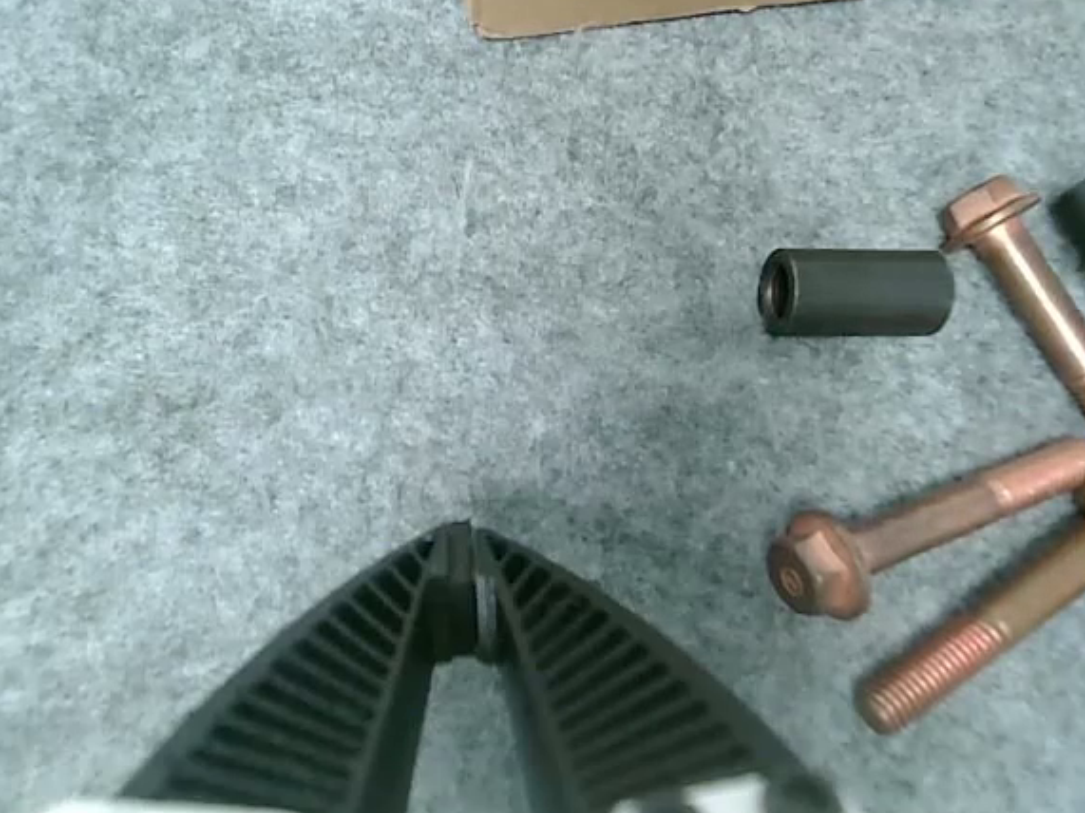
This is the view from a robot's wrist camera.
the sleeve at pixel (856,293) major axis length: 4 cm
the sleeve at pixel (856,293) observed depth: 17 cm
